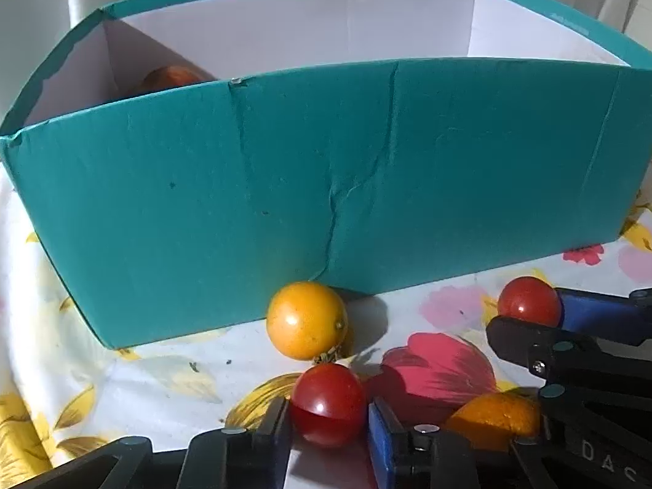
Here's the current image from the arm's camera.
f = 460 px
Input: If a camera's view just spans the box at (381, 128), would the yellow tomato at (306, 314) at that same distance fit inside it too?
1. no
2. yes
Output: 2
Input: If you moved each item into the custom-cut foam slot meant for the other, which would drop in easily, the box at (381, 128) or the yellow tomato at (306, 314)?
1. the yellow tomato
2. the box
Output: 1
